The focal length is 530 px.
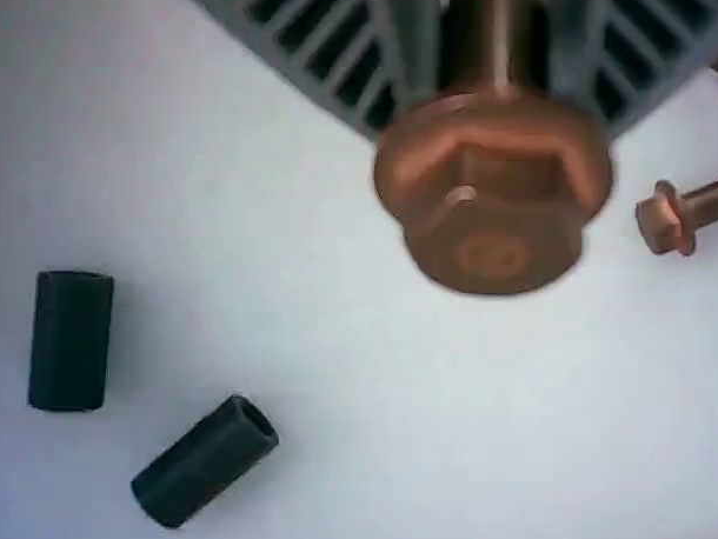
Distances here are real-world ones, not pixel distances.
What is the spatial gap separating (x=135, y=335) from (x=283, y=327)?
0.080 metres

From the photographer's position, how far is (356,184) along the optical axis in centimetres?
29.6

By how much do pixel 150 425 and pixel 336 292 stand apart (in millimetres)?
123

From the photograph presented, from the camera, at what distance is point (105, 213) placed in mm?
290

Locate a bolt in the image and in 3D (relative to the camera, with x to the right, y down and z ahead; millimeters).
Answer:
[493,198], at (17, -9, 69)

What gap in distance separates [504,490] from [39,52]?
13.71 inches

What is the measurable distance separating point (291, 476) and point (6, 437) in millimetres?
155

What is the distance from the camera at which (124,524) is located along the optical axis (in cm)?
28.5

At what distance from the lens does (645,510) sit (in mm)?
292

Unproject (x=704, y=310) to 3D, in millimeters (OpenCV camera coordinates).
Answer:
(187, 22, 297)

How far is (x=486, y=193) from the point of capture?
0.069 meters

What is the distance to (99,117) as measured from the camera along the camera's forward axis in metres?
0.292

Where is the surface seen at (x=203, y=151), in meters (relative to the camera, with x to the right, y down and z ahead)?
(-0.086, -0.065, 0.294)

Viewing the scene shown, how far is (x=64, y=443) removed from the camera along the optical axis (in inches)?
11.22

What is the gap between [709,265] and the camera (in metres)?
0.298
